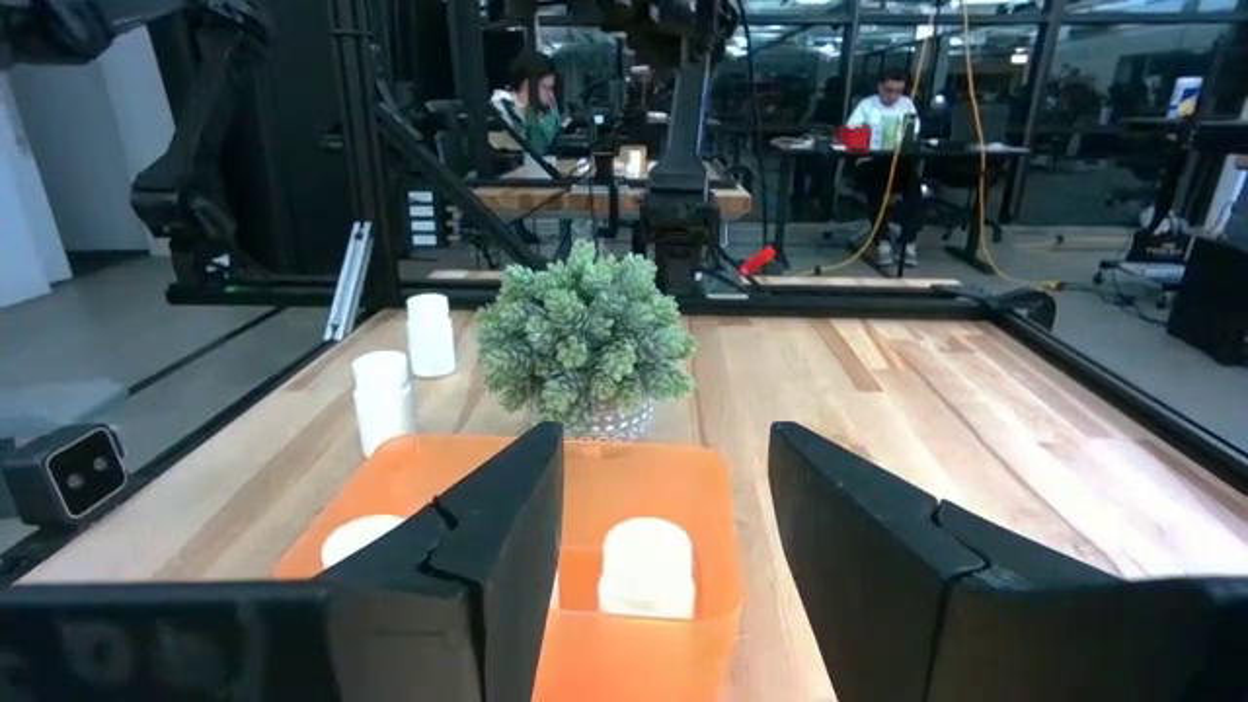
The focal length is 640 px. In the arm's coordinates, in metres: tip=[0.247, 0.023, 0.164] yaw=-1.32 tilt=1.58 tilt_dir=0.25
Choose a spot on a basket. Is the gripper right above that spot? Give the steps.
Basket: at (663, 459)
Going straight down, the gripper lands: below the image
Gap right in the image: about 0.008 m
Gap up in the image: about 0.204 m
Image right, in the arm's axes = (cos(yaw), sin(yaw)) = (cos(-1.32), sin(-1.32)) = (0.248, -0.969)
Image up, in the arm's axes = (-sin(yaw), cos(yaw)) = (0.969, 0.248)
Move = gap right * image right + gap up * image up = 0.008 * (0.248, -0.969) + 0.204 * (0.969, 0.248) = (0.200, 0.043) m
Target = tip + move = (0.247, 0.023) + (0.200, 0.043) = (0.447, 0.066) m
Distance to move = sqrt(0.200^2 + 0.043^2) = 0.205 m
Lined up (within 0.02 m)? 0.205 >= 0.02, so no
